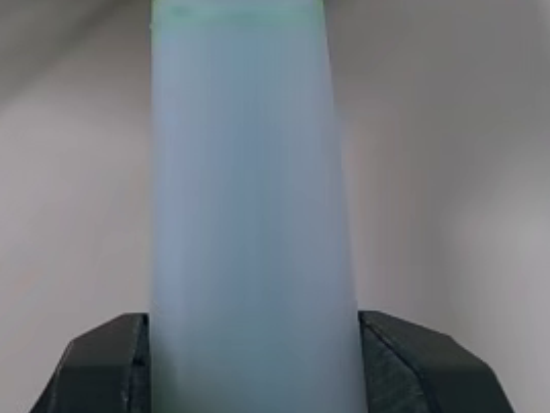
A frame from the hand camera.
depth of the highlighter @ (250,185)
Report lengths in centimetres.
About 9.9 centimeters
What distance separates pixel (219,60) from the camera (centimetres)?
About 10.8 centimeters
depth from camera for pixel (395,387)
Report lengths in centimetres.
About 7.9 centimeters
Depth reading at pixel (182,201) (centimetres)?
About 9.7 centimeters
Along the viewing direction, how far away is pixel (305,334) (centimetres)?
About 8.9 centimeters
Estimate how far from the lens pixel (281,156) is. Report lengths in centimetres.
About 10.1 centimeters
